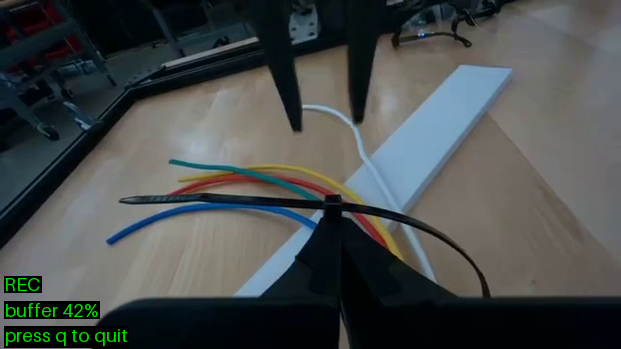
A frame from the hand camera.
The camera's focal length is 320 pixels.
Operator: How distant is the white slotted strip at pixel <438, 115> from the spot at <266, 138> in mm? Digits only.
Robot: 169
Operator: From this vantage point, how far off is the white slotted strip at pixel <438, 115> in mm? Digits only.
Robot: 276
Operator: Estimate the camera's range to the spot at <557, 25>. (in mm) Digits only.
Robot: 355
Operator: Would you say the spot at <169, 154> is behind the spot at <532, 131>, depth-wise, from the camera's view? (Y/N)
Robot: Y.
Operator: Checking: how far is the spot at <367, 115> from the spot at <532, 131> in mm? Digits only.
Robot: 139
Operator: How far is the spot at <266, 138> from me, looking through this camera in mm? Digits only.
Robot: 331
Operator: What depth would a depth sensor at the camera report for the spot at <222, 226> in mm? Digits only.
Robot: 248
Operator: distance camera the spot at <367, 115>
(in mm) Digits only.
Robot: 314
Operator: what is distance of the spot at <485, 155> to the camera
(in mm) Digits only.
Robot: 233
